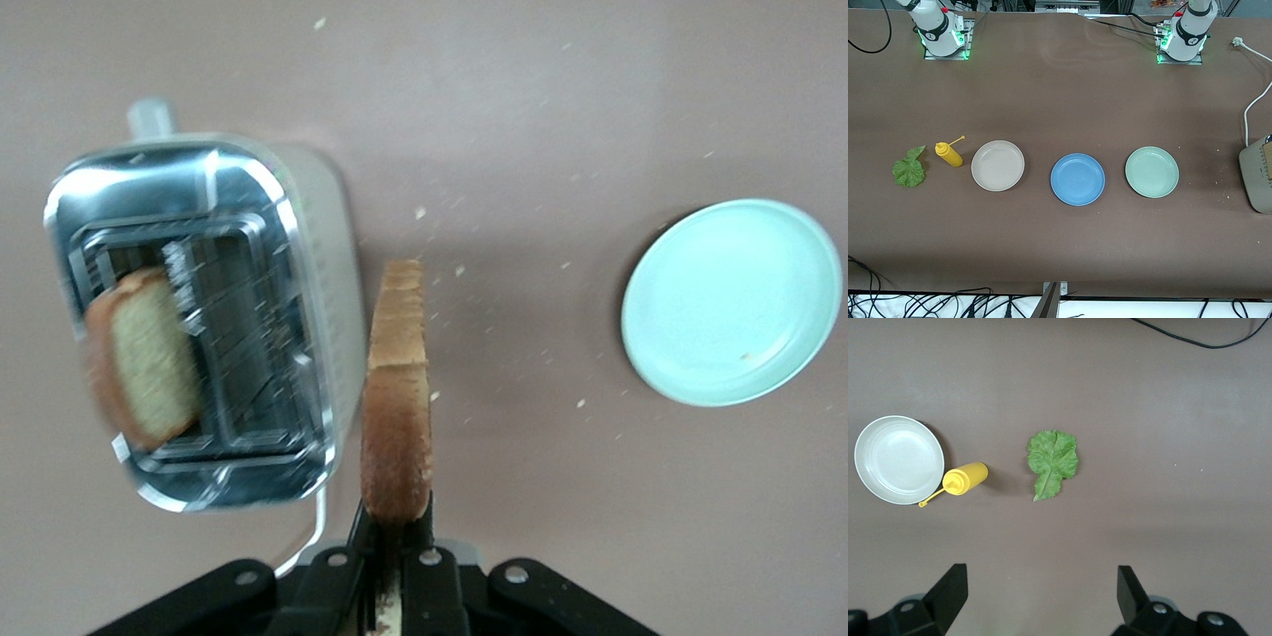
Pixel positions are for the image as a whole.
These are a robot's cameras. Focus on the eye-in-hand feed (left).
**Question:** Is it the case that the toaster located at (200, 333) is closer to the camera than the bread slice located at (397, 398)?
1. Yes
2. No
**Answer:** 2. No

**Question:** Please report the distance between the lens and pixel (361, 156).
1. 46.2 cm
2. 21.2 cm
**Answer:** 1. 46.2 cm

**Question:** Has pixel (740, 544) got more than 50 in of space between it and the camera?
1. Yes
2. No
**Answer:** 2. No

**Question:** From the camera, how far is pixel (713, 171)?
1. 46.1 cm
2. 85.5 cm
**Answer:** 1. 46.1 cm

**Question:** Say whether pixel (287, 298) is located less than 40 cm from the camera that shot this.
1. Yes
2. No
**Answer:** 1. Yes

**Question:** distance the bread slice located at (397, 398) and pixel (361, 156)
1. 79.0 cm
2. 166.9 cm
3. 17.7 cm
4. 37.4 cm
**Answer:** 4. 37.4 cm

